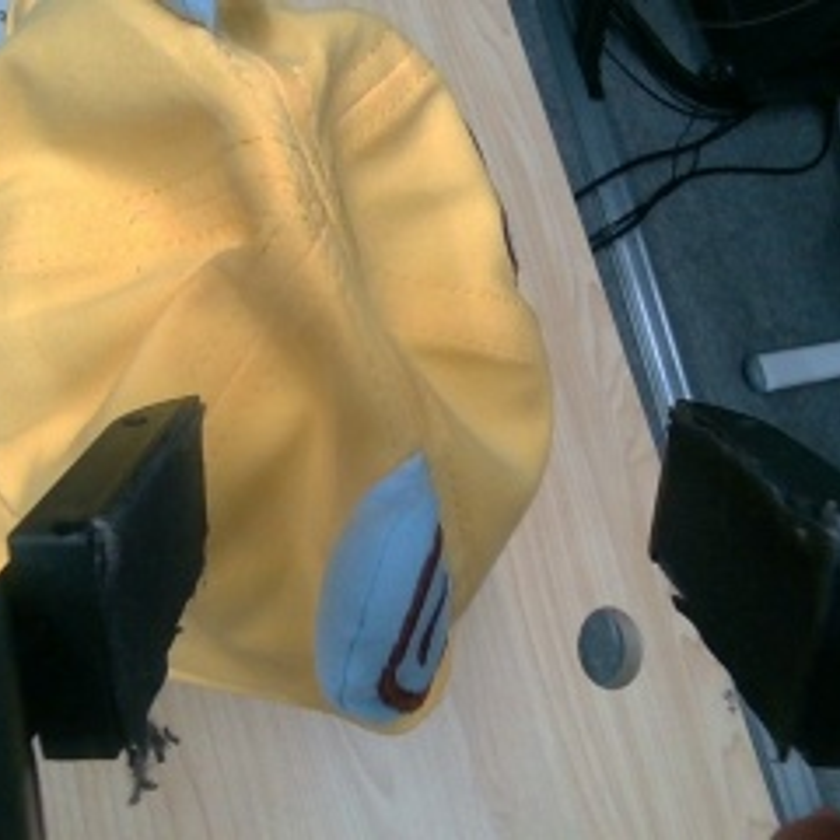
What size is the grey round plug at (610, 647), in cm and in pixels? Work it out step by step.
Real size ≈ 4.9 cm
Endpoints: (610, 607), (610, 687)
Size in pixels = 687 - 607 = 80 px
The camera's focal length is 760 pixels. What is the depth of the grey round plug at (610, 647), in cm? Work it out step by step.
Distance from the camera = focal length × real size / size in pixels = 760 × 4.9 / 80 = 46.6 cm
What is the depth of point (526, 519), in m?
0.474
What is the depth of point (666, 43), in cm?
150.2
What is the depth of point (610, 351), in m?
0.527
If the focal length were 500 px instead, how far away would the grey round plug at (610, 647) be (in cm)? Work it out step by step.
Distance from the camera = focal length × real size / size in pixels = 500 × 4.9 / 80 = 30.6 cm
